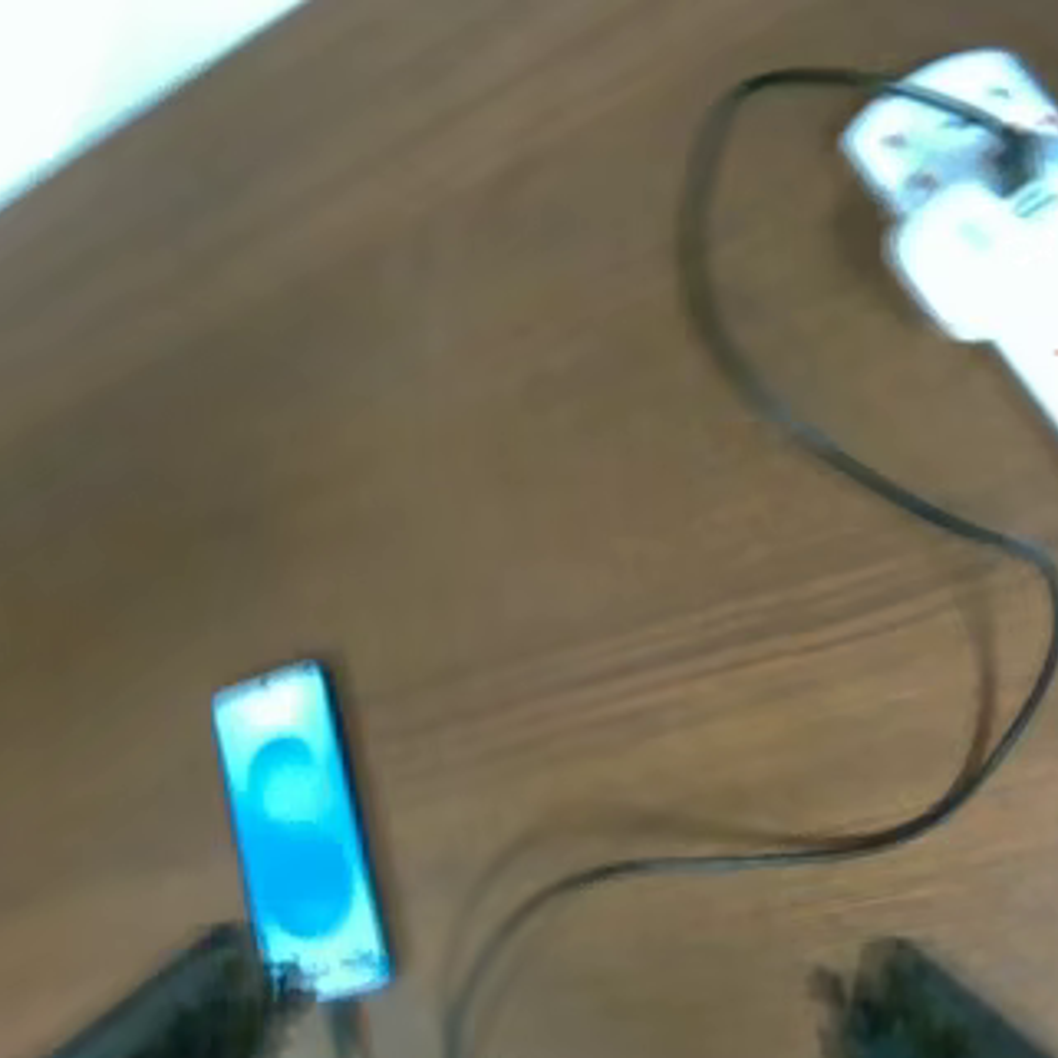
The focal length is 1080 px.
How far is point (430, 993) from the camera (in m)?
0.502
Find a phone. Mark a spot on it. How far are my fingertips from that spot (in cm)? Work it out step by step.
Where the fingertips would meet: pixel (568, 984), depth ≈ 9.5 cm
Phone: pixel (321, 927), depth ≈ 52.0 cm
Forward = object depth - fingertip depth = 52.0 - 9.5 = 42.5 cm
Right of the fingertips ≈ -12.1 cm
Down from the fingertips ≈ 12.9 cm
Total distance = √(forward² + right² + down²) = √(42.5² + (-12.1)² + 12.9²) = 46.0 cm
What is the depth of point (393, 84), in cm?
55.6
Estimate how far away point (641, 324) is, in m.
0.489
